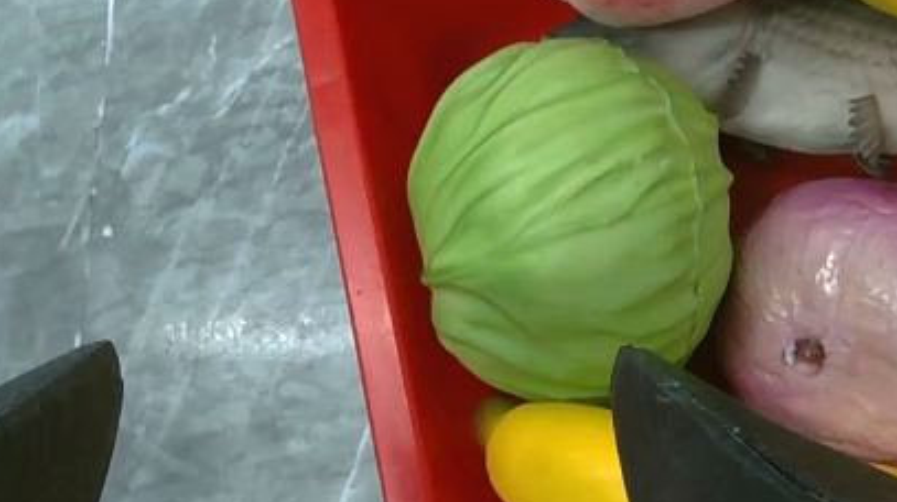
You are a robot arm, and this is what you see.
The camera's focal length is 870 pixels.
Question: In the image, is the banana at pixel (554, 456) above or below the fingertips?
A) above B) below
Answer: B

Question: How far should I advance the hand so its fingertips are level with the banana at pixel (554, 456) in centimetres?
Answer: 1.6 cm

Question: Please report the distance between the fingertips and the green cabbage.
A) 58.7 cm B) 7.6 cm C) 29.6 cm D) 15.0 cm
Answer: B

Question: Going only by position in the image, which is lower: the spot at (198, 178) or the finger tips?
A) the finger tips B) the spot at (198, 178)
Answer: A

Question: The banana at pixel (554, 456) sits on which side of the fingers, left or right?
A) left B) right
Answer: B

